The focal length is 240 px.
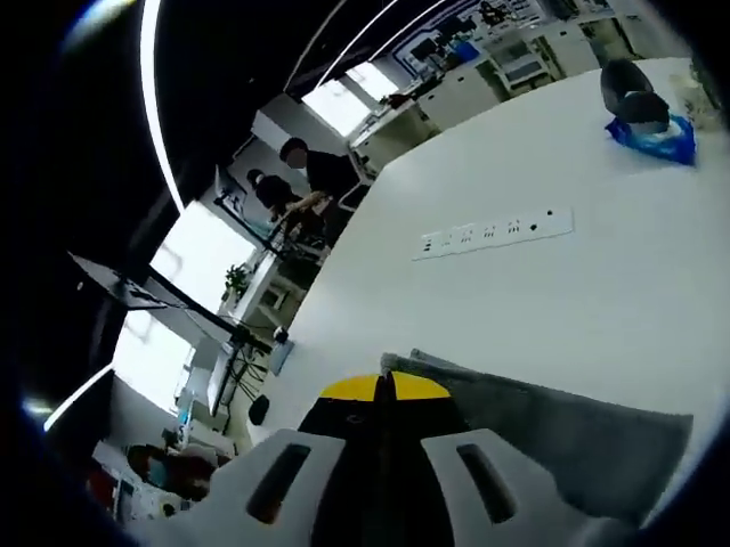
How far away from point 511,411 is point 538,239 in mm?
211

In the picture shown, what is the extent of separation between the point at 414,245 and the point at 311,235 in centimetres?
205.4

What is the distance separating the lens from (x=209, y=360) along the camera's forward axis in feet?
5.978

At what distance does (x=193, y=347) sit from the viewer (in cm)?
322.4

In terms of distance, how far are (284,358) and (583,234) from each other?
28.19 inches

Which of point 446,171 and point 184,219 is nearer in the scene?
point 446,171

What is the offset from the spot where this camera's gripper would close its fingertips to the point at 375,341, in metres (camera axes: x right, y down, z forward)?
(-0.016, 0.070, 0.261)

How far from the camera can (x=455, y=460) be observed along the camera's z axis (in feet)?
0.147

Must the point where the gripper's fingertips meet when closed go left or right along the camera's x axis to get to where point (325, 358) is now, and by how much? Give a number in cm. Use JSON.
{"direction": "left", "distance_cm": 12.2}

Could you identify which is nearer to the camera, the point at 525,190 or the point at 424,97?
the point at 525,190

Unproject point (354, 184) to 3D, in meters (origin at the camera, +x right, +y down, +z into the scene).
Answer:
(-0.220, -0.744, 2.088)

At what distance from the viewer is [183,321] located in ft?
10.467

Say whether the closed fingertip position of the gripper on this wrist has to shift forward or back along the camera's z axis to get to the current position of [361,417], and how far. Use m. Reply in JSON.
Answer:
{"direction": "back", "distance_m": 0.058}

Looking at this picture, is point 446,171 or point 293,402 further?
point 446,171

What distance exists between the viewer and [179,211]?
3.009 meters

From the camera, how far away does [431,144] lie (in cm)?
79.4

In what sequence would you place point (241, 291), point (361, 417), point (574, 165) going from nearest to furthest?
point (361, 417) → point (574, 165) → point (241, 291)

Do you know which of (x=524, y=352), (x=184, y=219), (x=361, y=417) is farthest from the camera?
(x=184, y=219)

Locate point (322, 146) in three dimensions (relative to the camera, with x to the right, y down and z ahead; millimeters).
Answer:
(-1033, -2199, 3952)

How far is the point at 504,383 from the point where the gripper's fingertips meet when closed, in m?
0.145

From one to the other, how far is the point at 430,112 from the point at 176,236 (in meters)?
4.467

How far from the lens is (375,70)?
5023mm

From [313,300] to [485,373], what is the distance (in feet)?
1.938

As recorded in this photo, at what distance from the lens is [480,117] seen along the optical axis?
2.054 ft

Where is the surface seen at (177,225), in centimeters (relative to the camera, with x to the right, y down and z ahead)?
(-366.1, -74.6, 319.4)

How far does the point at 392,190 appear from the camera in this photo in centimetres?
77.5

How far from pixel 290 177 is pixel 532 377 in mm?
4888
